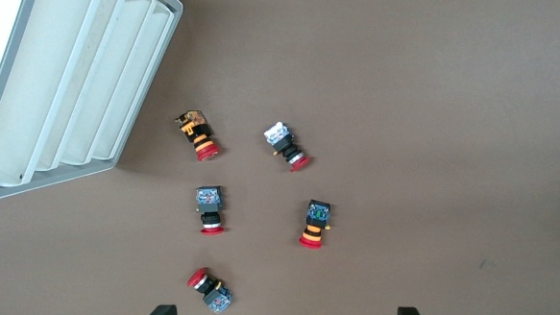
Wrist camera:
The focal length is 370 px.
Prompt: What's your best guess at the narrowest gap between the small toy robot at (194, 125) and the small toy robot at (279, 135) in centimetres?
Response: 7.7

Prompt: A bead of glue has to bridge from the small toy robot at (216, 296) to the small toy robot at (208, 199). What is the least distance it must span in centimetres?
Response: 7.0

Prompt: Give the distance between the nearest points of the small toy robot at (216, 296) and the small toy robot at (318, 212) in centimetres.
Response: 16.1

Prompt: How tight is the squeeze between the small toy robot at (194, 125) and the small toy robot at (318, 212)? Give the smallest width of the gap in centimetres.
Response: 16.7

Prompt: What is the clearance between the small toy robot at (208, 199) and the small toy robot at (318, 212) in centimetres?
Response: 12.7

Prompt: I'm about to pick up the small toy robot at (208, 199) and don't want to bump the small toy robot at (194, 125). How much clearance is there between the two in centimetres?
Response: 4.3

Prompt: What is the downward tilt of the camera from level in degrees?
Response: 82

